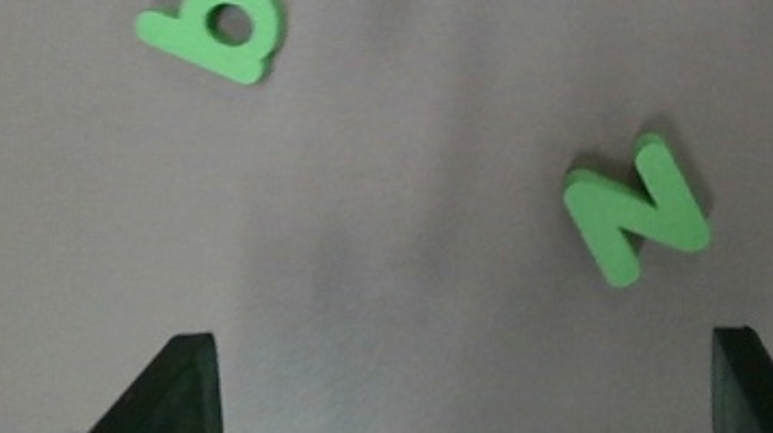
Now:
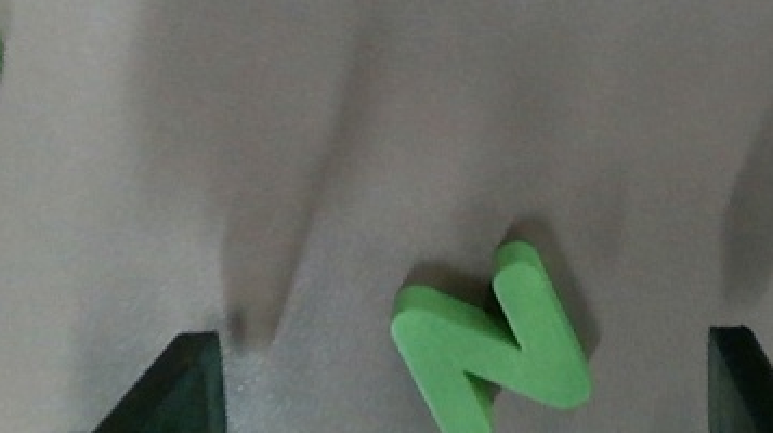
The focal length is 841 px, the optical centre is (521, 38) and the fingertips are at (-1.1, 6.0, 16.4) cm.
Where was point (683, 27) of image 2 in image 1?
out of view
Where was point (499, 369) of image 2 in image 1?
[642, 224]
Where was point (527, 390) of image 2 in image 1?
[664, 239]
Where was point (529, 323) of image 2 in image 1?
[662, 191]
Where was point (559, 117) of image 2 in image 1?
[675, 41]
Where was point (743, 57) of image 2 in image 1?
out of view
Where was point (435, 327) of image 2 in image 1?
[594, 195]
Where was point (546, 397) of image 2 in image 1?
[678, 244]
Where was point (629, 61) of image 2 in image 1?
out of view
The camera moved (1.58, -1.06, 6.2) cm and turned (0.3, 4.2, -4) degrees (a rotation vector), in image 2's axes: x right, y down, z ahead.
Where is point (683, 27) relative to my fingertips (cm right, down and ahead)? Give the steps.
In image 1: out of view, so can't triangulate
Depth ≈ 15.0 cm
Right of the camera = (x - centre x) * depth / focal length = (683 - 521) * 15.0 / 841 = 2.9 cm
Down from the camera = (y - centre y) * depth / focal length = (27 - 38) * 15.0 / 841 = -0.2 cm
From the fingertips = (right, down, depth) - fingertips = (2.9, -0.2, 15.0) - (-1.1, 6.0, 16.4) = (4.0, -6.2, -1.4) cm
If I closed now, would that point be between the fingertips? no
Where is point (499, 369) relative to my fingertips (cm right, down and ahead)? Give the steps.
In image 1: (642, 224)
Lens distortion: small
Without the rotation = (642, 224) rotated by (-0.3, -4.2, 4) degrees = (566, 233)
Disparity in y = 233 - 369 = -136 px
Pixels from centre = 233 - 38 = 195 px
Depth = (focal length * move down - pixels from centre * move ahead) / disparity = (841 * (-1.06) - 195 * 6.2) / (-136) = (-891.46 - 1209) / (-136) = -2100.46 / (-136) = 15.4 cm
Right of the camera = (x - centre x) * depth / focal length = (499 - 521) * 15.4 / 841 = -0.4 cm
Down from the camera = (y - centre y) * depth / focal length = (369 - 38) * 15.4 / 841 = 6.1 cm
From the fingertips = (right, down, depth) - fingertips = (-0.4, 6.1, 15.4) - (-1.1, 6.0, 16.4) = (0.7, 0.1, -1.0) cm
If I closed now, would that point be between the fingertips? yes
